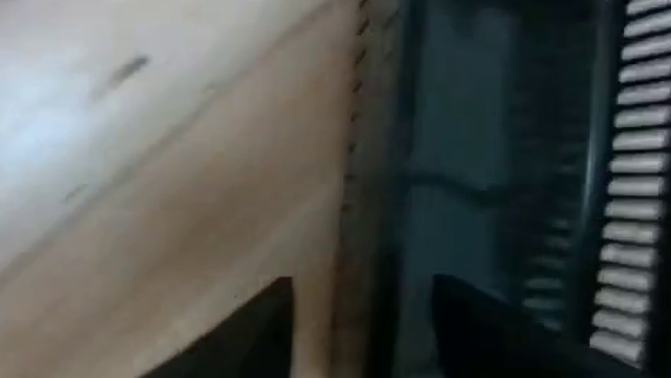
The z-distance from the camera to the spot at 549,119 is 137 millimetres.
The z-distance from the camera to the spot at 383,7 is 104 millimetres.
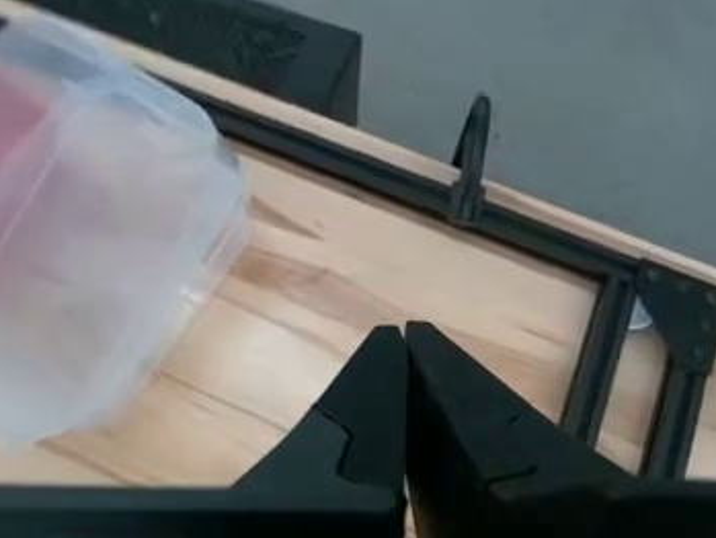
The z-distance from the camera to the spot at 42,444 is 426 millimetres.
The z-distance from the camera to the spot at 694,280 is 453 millimetres.
